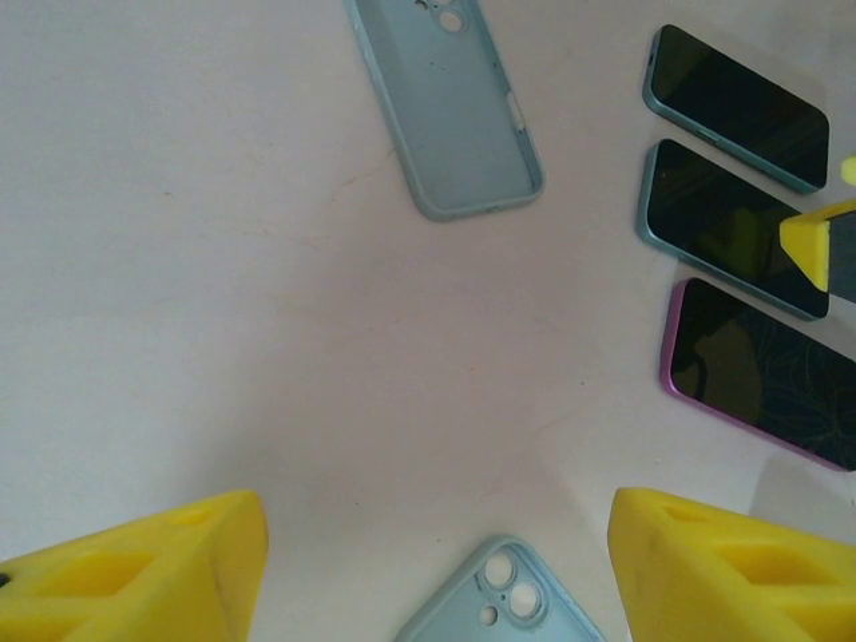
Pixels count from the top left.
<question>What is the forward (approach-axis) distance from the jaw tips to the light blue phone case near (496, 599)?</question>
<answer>8.2 cm forward.</answer>
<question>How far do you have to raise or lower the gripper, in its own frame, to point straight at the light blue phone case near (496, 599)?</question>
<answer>13.4 cm down.</answer>
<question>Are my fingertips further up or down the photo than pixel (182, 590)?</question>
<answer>Up.</answer>
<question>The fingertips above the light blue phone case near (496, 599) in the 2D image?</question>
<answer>Yes.</answer>
